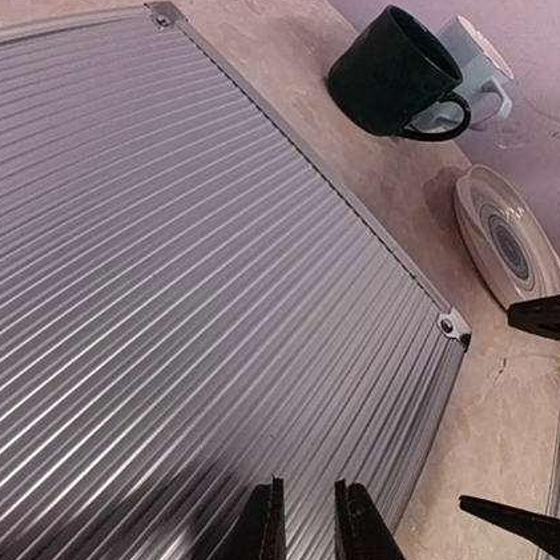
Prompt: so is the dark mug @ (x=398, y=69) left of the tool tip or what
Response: no

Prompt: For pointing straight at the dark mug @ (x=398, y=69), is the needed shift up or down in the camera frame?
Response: up

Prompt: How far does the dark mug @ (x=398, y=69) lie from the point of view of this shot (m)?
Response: 0.34 metres

